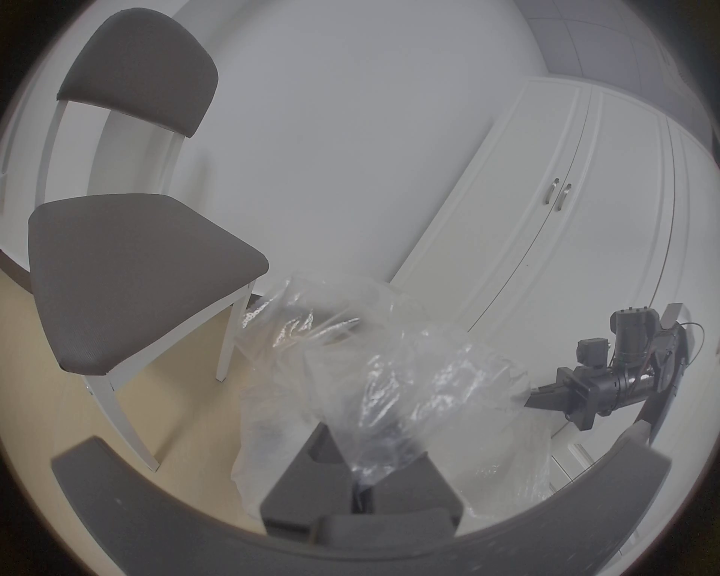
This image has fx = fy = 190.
Question: What's the depth of the point at <237, 127> in this frame?
Answer: 45 cm.

Question: Determine whether the point at <377, 269> is positioned farther from the camera than the point at <212, 338>. Return a boolean.
Answer: True

Question: How far from the point at <237, 127> is the point at <376, 261>?
Answer: 86 cm.

Question: Hey, which is nearer the camera, the point at <527, 203> or the point at <376, 261>?
Answer: The point at <527, 203>.

Question: Guess how far the point at <216, 415> is from the lens.
Answer: 40 cm.

Question: please estimate depth for the point at <351, 248>
Answer: 93 cm.

Question: Next, the distance between the point at <212, 338> and the point at <216, 415>.
Answer: 29 cm.

